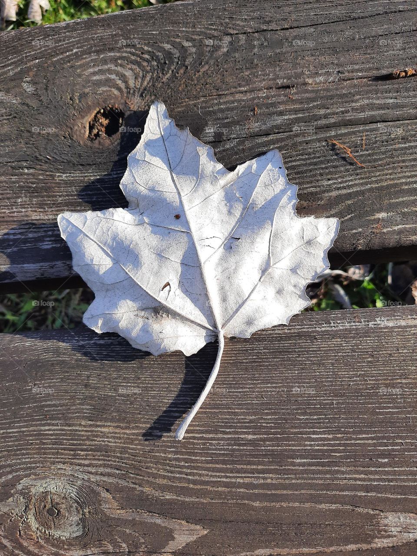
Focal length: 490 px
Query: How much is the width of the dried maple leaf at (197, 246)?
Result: 89mm
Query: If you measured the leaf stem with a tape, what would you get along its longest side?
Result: 37mm
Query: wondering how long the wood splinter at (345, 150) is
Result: 17mm
